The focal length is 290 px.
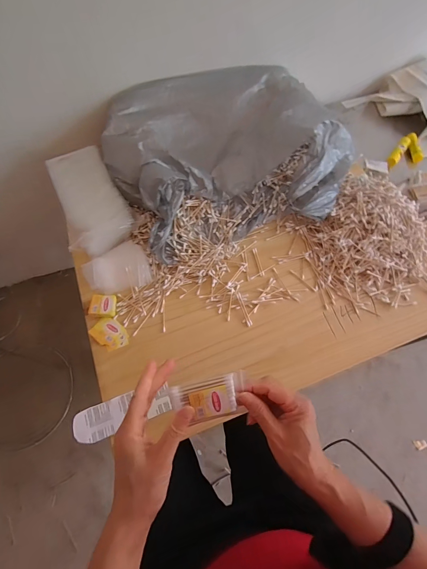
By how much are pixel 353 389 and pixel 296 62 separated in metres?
1.437

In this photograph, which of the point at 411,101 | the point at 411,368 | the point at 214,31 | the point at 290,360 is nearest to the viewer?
the point at 290,360

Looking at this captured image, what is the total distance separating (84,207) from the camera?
61.6cm

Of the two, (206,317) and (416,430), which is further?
(416,430)

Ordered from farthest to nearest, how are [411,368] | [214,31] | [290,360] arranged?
[214,31] → [411,368] → [290,360]

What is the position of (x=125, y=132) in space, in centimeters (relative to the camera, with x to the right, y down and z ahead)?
(-20.0, -34.5, 66.1)

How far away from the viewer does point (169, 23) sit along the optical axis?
1327 millimetres

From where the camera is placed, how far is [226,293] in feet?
2.005

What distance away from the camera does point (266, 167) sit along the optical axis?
0.639 m

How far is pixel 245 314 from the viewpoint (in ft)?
1.962

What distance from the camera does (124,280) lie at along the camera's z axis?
613 mm

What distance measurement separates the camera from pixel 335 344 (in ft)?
1.899

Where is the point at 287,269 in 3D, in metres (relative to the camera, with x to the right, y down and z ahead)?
(0.163, -0.033, 0.645)

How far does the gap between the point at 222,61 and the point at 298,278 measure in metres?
1.342

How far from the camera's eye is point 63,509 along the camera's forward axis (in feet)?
2.851

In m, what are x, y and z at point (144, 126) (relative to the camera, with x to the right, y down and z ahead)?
(-0.160, -0.366, 0.676)

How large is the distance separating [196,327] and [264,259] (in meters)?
0.214

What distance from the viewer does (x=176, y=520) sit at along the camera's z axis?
20.55 inches

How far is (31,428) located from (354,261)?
1052mm

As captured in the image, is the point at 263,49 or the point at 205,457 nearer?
the point at 205,457

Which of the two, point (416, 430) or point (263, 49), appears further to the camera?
point (263, 49)

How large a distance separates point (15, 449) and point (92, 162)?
0.882 m

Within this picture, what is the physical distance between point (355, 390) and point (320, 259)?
0.577 metres
